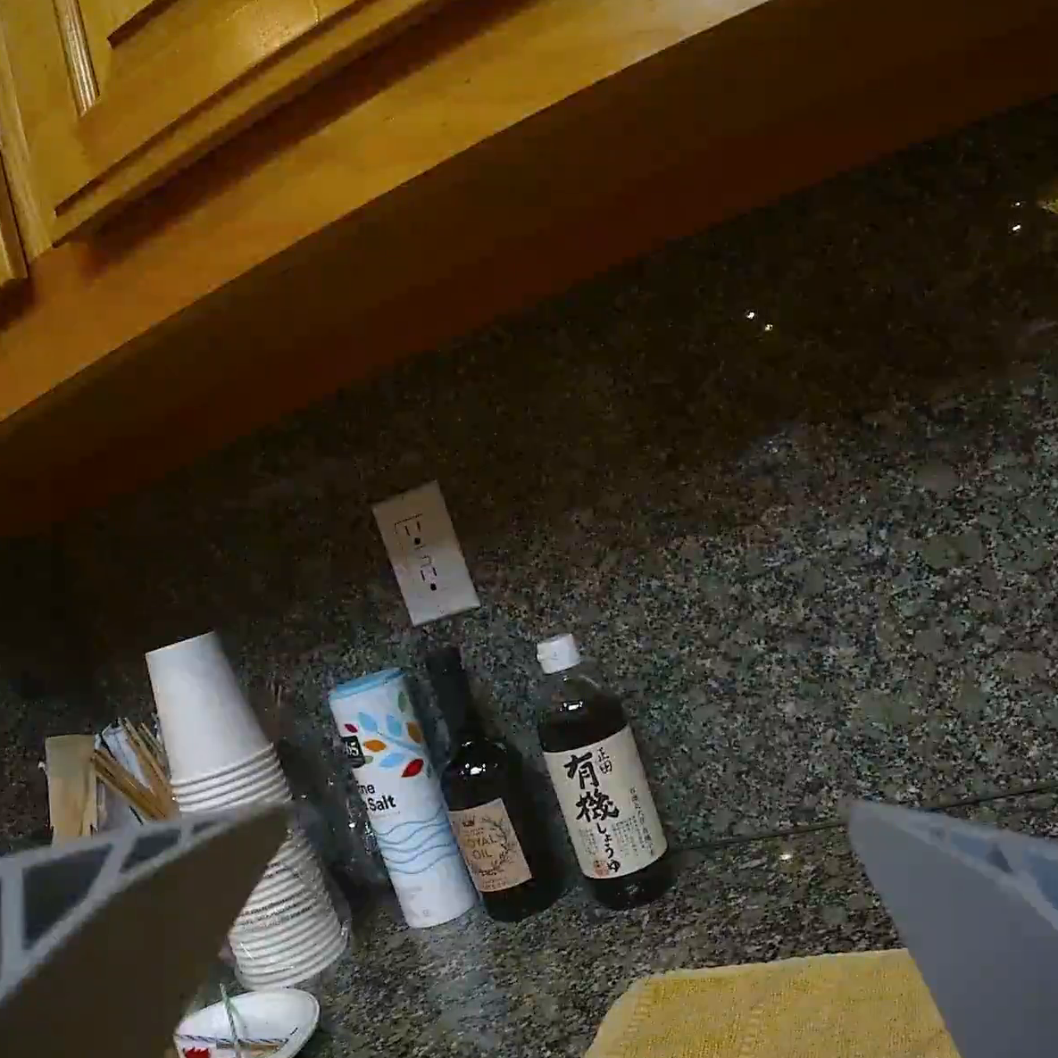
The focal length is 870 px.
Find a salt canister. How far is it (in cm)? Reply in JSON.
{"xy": [387, 747], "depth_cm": 70.1}
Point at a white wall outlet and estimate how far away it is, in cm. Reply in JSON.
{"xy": [418, 532], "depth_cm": 73.5}
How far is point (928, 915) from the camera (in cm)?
9.4
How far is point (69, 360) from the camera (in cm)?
48.3
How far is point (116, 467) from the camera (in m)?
0.726
